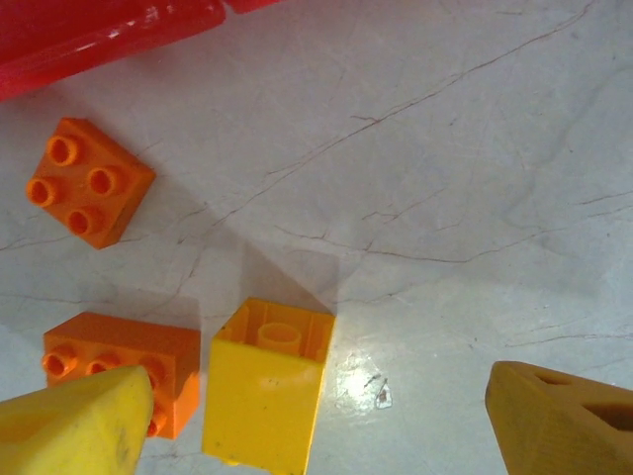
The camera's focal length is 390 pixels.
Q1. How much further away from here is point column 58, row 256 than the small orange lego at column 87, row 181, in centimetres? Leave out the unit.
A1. 2

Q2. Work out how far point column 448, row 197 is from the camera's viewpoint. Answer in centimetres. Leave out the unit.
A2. 12

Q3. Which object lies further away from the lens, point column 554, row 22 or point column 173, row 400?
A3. point column 173, row 400

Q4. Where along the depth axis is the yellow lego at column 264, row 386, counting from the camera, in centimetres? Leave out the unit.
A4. 11

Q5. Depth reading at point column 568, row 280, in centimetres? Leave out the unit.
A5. 12

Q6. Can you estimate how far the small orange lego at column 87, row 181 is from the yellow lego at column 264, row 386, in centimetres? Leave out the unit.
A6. 8

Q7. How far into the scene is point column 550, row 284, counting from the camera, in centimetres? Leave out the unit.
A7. 12

